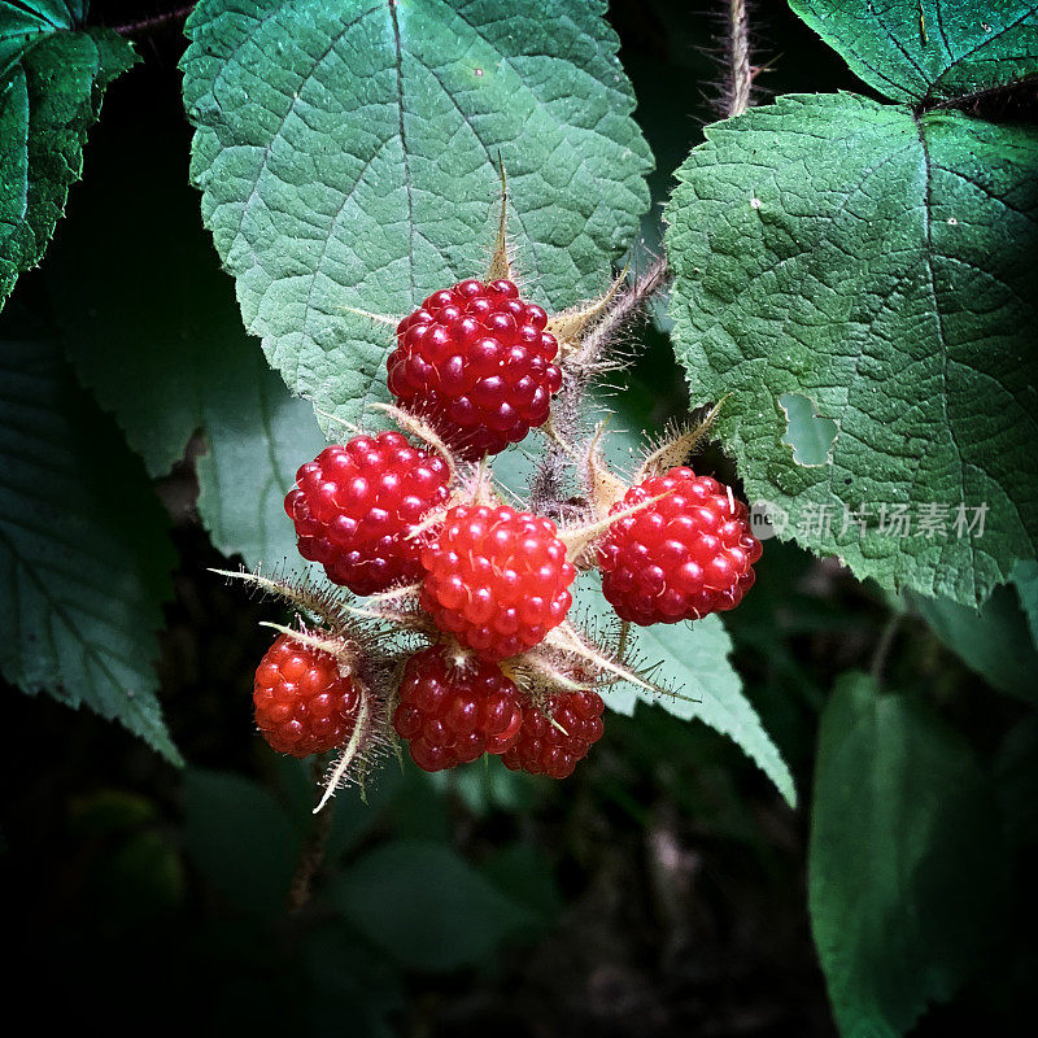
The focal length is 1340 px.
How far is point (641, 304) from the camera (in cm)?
10.7
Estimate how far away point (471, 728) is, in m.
0.089
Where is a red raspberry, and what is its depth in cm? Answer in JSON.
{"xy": [476, 366], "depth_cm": 9.2}
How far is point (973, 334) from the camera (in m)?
0.102
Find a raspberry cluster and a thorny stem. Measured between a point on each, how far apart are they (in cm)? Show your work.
Raspberry cluster: at (484, 557), depth ≈ 8.7 cm
Thorny stem: at (576, 391), depth ≈ 10.4 cm
Offset across the image ≈ 1.4 cm
Depth offset = 10.4 - 8.7 = 1.7 cm
Total distance = sqrt(offset across the image^2 + depth offset^2) = sqrt(1.4^2 + 1.7^2) = 2.2 cm
